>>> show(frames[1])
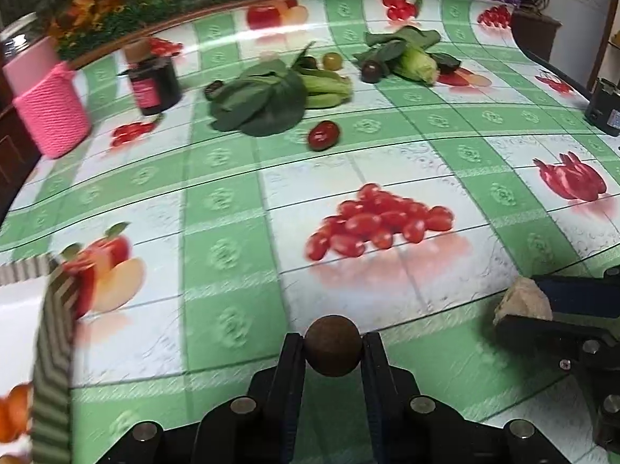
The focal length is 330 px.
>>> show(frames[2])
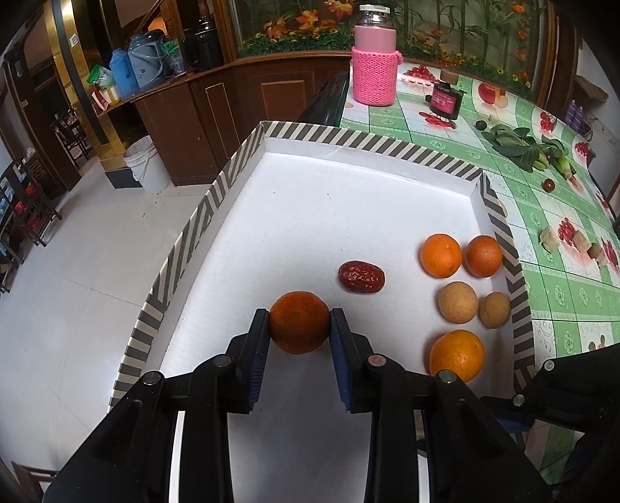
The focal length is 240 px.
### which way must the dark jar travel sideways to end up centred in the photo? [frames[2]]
Left.

